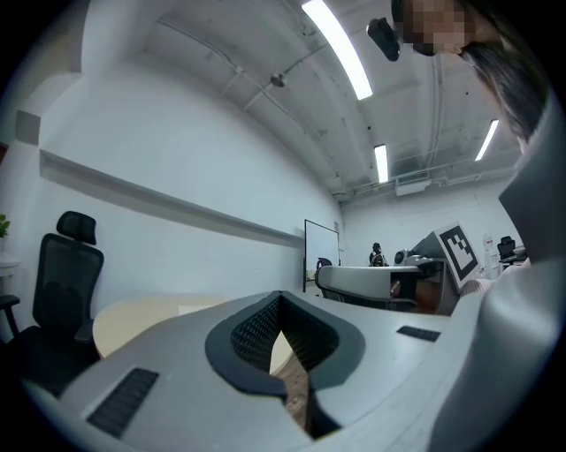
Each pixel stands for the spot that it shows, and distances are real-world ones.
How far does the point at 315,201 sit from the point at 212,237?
2128 mm

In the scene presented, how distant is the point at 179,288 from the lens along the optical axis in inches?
34.24

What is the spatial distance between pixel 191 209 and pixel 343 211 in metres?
4.172

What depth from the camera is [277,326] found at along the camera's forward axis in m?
0.093

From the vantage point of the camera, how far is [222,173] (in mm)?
1220

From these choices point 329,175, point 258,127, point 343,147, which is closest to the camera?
point 258,127

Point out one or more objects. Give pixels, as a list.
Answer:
- pale box (196,307)
- table (133,319)

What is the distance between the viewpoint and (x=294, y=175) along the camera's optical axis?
89.79 inches

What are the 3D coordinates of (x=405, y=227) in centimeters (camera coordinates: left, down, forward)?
(-346.3, 9.5, 295.2)

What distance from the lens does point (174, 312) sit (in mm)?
530

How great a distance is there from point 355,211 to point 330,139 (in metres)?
2.469

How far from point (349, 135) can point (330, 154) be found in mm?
598

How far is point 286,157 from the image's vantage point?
2.205m

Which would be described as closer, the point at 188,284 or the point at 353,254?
the point at 188,284

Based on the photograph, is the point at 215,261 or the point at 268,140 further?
the point at 268,140

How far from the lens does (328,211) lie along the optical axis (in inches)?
125.10

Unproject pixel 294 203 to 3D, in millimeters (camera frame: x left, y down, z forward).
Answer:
(-191, -326, 2087)

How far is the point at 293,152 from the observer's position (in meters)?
2.408
